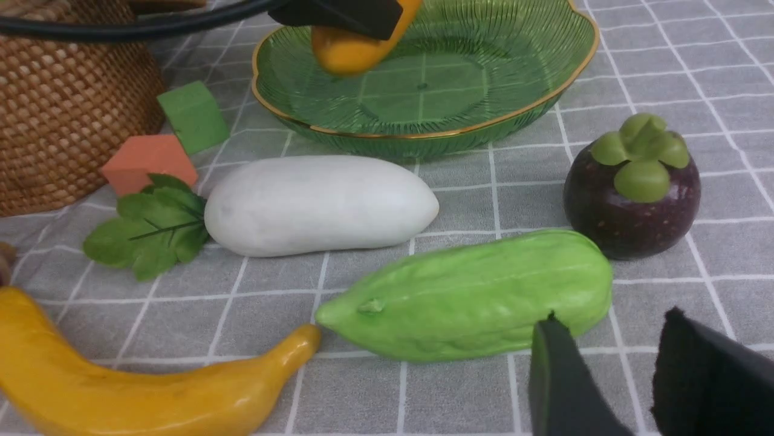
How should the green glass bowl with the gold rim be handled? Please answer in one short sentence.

It should be gripped gently and kept level, as glass may chip or break.

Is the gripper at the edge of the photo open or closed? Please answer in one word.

Open

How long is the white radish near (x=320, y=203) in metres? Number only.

0.125

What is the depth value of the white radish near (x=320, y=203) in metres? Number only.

0.280

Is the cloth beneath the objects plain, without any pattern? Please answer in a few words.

No, it has a grid pattern.

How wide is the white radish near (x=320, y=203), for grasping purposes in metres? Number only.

0.052

